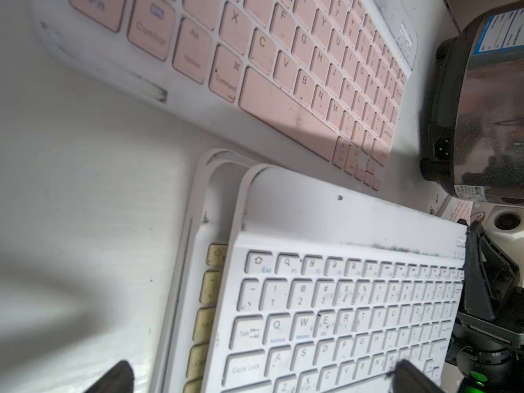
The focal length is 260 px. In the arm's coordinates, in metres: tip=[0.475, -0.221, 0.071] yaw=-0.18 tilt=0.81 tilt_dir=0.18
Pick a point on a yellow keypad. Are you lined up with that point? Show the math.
Yellow keypad: at (209, 317)
Where the gripper would land, going straight down: (217, 337)
Error right in the picture: about 0.002 m
Error up in the picture: about 0.004 m
Picture right, in the arm's axes = (cos(yaw), sin(yaw)) = (cos(-0.18), sin(-0.18)) = (0.984, -0.179)
Picture up, in the arm's axes = (-sin(yaw), cos(yaw)) = (0.179, 0.984)
Move = error right * picture right + error up * picture up = 0.002 * (0.984, -0.179) + 0.004 * (0.179, 0.984) = (0.003, 0.004) m
Target = tip + move = (0.475, -0.221) + (0.003, 0.004) = (0.478, -0.217) m
Length of the move = sqrt(0.003^2 + 0.004^2) = 0.005 m
Lined up (within 0.02 m)? 0.005 < 0.02, so yes
